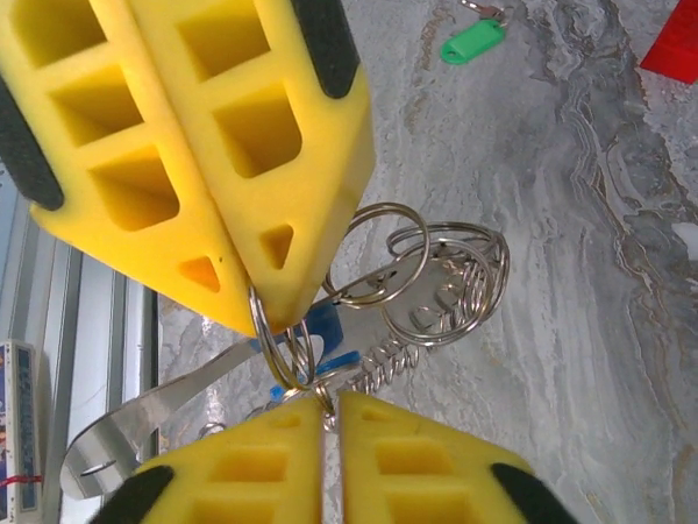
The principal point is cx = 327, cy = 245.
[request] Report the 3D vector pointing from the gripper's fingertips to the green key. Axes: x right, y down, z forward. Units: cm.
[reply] [10.7, -18.0, 21.6]
